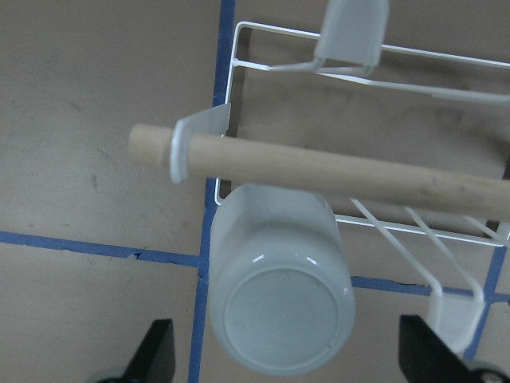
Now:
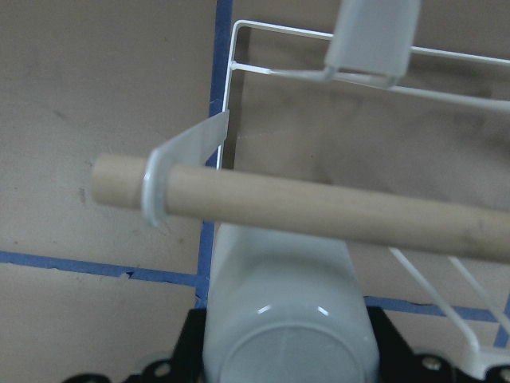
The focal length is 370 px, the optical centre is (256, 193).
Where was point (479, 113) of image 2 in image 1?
[458, 108]
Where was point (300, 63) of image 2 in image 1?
[295, 61]
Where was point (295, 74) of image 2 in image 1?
[291, 71]
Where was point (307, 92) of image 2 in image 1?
[302, 87]
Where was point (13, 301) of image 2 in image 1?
[27, 281]
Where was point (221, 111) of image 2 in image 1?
[223, 103]
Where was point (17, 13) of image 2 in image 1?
[38, 12]
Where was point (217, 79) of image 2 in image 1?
[220, 75]
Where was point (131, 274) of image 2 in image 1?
[138, 255]
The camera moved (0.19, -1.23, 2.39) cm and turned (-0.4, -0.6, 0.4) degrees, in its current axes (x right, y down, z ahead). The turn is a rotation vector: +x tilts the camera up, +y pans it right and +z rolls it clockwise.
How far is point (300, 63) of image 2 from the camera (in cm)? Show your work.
Match in image 1: (295, 61)
Lens distortion: small
With the camera's turn undone = (295, 61) rotated by (0.4, 0.6, -0.4) degrees = (298, 58)
Disparity in y = 58 - 63 = -5 px, too small to triangulate
Estimated depth ≈ 24.4 cm
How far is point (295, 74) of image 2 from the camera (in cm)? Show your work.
Match in image 1: (291, 71)
Lens distortion: small
With the camera's turn undone = (291, 71) rotated by (0.4, 0.6, -0.4) degrees = (294, 68)
Disparity in y = 68 - 74 = -6 px, too small to triangulate
Estimated depth ≈ 24.6 cm
